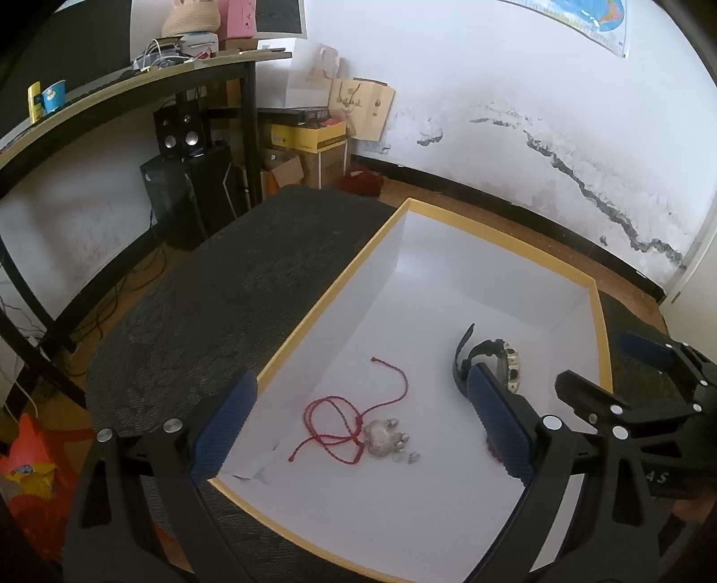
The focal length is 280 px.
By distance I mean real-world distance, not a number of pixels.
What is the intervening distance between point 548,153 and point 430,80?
74.1 centimetres

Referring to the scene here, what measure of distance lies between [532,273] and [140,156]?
128.3 centimetres

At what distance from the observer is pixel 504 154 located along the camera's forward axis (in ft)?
3.985

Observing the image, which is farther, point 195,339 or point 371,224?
point 371,224

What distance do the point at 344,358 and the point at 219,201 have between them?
0.895 m

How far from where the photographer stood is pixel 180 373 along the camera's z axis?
0.237 metres

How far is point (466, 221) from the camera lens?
0.274 metres

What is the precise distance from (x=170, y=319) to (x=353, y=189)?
4.131 ft

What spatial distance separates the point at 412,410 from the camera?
0.238 m

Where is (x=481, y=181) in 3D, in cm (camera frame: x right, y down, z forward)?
(69.9, -62.5, 137.5)

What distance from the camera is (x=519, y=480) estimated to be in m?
0.184

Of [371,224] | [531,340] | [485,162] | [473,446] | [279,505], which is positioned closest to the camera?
[279,505]

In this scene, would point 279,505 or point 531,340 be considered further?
point 531,340

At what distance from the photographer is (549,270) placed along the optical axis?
25.2 cm

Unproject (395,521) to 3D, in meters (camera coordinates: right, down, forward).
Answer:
(0.030, 0.189, 0.165)

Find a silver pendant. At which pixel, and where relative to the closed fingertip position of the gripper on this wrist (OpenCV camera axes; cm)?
(382, 439), offset (2.0, 9.5, 8.4)

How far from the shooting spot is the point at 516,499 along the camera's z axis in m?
0.171

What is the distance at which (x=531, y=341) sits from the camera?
0.296m
